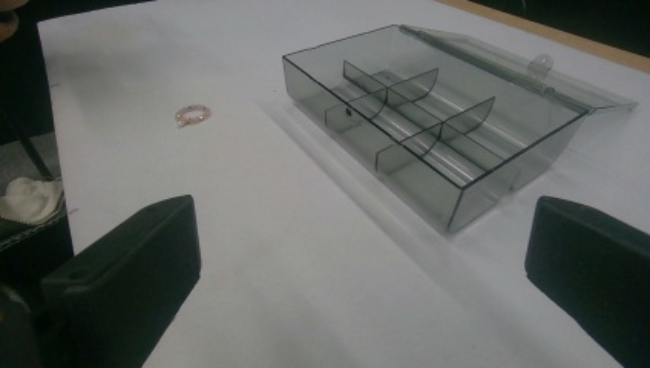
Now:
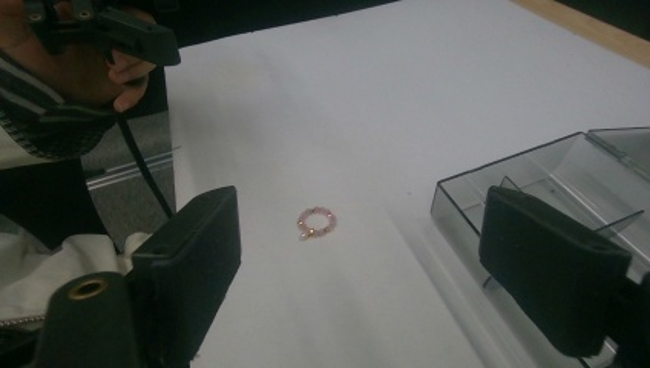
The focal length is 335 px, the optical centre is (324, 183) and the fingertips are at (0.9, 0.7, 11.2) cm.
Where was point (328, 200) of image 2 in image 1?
[204, 100]
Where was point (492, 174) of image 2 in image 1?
[332, 54]
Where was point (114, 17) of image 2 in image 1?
out of view
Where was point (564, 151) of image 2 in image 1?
[389, 41]
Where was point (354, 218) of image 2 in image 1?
[227, 109]
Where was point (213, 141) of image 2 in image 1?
[96, 78]
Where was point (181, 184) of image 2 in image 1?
[60, 109]
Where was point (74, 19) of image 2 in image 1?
out of view
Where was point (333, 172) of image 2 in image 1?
[209, 83]
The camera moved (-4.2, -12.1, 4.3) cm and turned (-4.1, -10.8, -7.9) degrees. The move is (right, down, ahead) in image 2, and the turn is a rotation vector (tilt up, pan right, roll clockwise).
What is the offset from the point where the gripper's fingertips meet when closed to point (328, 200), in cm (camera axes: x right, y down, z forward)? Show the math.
Same point in image 1: (204, 100)
Lens distortion: small
With the camera's turn undone = (204, 100) rotated by (4.1, 10.8, 7.9) degrees = (283, 67)
Shift in y = 67 - 200 = -133 px
Pixels from centre = 67 - 183 = -116 px
Depth = (focal length × move down - pixels from centre × move ahead) / shift = (335 × (-12.1) - (-116) × 4.3) / (-133) = (-4053.5 - (-498.8)) / (-133) = -3554.7 / (-133) = 26.7 cm
Right of the camera = (x - centre x) × depth / focal length = (328 - 324) × 26.7 / 335 = 0.3 cm
Down from the camera = (y - centre y) × depth / focal length = (200 - 183) × 26.7 / 335 = 1.4 cm
Offset = (right, down, depth) - fingertips = (0.3, 1.4, 26.7) - (0.9, 0.7, 11.2) = (-0.6, 0.7, 15.5) cm
Would closing now pinch that exact spot? no
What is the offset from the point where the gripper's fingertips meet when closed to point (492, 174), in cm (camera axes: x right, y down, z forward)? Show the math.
Same point in image 1: (332, 54)
Lens distortion: small
With the camera's turn undone = (332, 54) rotated by (4.1, 10.8, 7.9) degrees = (418, 29)
Shift in y = 29 - 174 = -145 px
Pixels from centre = 29 - 183 = -154 px
Depth = (focal length × move down - pixels from centre × move ahead) / shift = (335 × (-12.1) - (-154) × 4.3) / (-145) = (-4053.5 - (-662.2)) / (-145) = -3391.3 / (-145) = 23.4 cm
Right of the camera ≈ 11.9 cm
Down from the camera ≈ -0.7 cm
Offset = (right, down, depth) - fingertips = (11.9, -0.7, 23.4) - (0.9, 0.7, 11.2) = (11.0, -1.4, 12.2) cm
Would closing now pinch that exact spot? no
